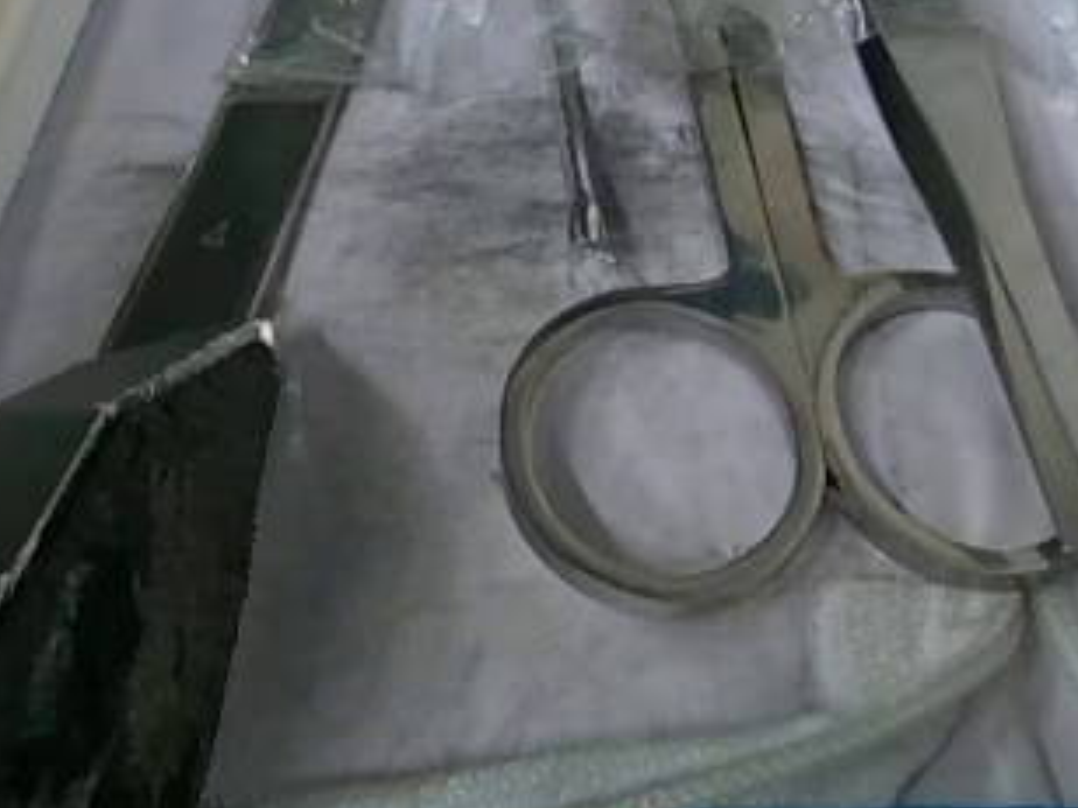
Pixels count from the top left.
How wide is the handle at x=582, y=554, for grasping purposes in inches?
0.9
how far between the handle at x=582, y=554 and the instrument at x=782, y=306
(Unit: inches)
1.0
